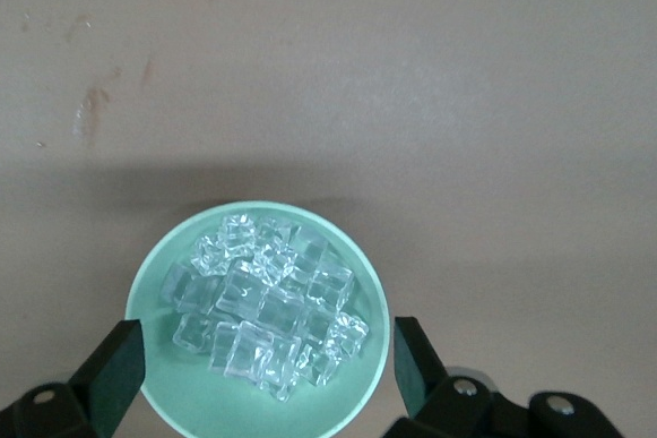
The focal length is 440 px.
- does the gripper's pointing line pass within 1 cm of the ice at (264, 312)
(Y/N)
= N.
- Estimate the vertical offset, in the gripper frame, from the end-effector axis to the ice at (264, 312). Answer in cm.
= down by 3.3
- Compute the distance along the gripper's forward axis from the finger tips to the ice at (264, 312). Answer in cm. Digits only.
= 8.5
